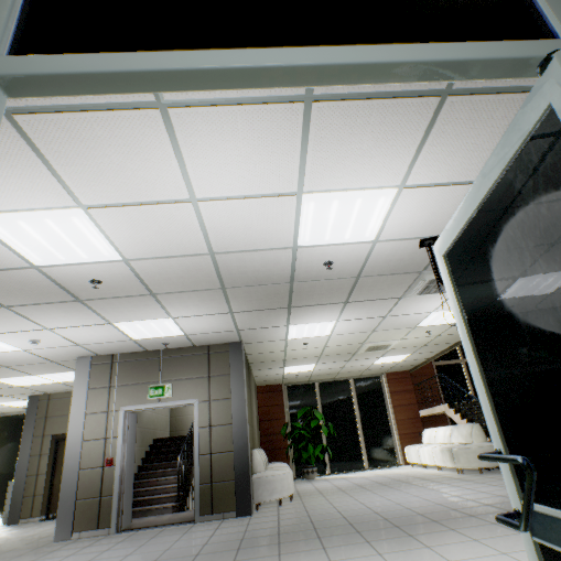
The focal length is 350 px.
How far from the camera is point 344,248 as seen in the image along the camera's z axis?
444cm

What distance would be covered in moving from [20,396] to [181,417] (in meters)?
4.90

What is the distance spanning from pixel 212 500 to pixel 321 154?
6.33m

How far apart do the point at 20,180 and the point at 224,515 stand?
6147 mm

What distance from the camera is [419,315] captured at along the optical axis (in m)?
7.30

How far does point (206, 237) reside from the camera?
3.96 m

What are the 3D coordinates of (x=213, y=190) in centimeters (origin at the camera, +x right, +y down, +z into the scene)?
(-61, -81, 326)

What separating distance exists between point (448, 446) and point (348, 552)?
657 cm

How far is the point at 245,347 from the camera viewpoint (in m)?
8.18

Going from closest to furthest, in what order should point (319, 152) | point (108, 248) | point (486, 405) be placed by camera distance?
point (486, 405)
point (319, 152)
point (108, 248)

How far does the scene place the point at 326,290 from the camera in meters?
5.60

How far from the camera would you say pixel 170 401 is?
710cm

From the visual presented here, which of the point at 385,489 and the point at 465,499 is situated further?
the point at 385,489

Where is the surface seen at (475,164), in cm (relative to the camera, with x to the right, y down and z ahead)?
(182, -107, 327)

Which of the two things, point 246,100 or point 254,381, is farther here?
point 254,381

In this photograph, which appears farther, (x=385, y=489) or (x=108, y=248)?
(x=385, y=489)

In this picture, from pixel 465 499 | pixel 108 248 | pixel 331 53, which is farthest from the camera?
pixel 465 499

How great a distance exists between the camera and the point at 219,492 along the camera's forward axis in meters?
6.43

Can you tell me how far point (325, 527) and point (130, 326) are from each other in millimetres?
4409

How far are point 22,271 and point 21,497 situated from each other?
343 inches

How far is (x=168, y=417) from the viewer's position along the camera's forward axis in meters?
12.6

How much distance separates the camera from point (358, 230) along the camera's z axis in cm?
410

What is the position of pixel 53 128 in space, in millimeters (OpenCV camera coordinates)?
(-1572, -1049, 2556)
